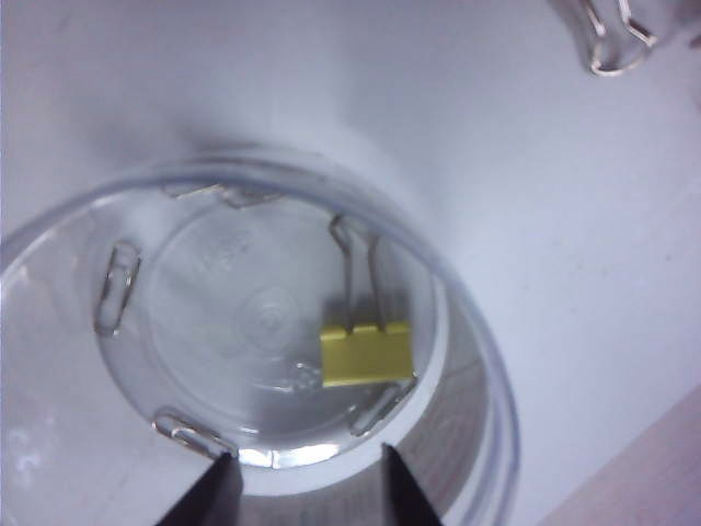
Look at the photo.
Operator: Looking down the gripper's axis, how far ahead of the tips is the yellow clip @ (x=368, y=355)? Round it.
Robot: 0.04 m forward.
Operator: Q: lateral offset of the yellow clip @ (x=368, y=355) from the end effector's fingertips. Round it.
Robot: 0.01 m to the right, approximately.
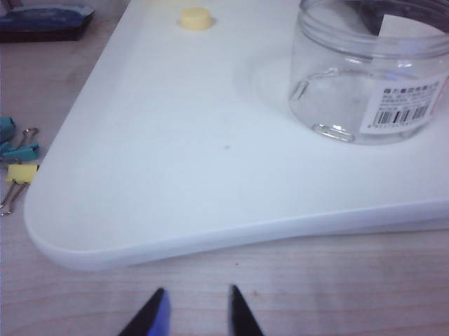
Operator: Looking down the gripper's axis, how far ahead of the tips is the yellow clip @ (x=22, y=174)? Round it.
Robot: 0.17 m forward.
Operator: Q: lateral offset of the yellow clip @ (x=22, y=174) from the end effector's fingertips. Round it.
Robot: 0.17 m to the left, approximately.
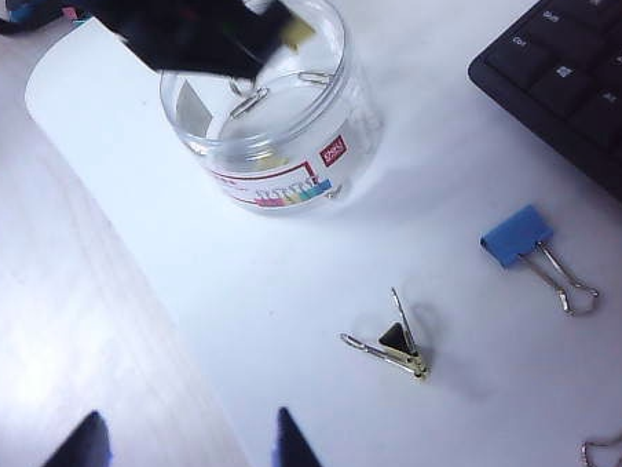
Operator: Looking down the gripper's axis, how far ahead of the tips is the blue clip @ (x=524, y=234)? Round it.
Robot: 0.16 m forward.
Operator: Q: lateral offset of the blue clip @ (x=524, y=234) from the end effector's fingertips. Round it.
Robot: 0.12 m to the right, approximately.
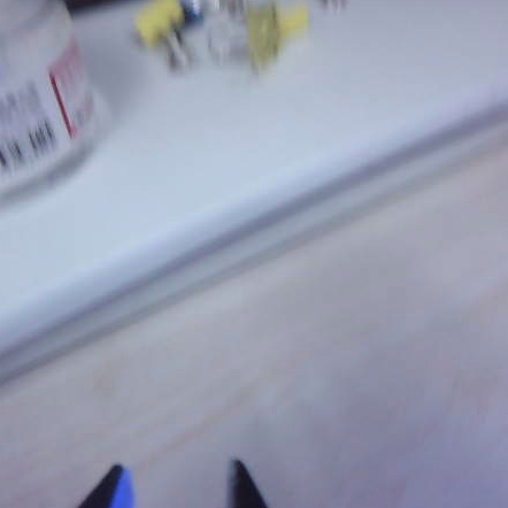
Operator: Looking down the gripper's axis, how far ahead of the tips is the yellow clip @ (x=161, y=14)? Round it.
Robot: 0.24 m forward.
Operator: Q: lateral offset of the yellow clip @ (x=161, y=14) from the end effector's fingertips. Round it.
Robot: 0.03 m to the left, approximately.
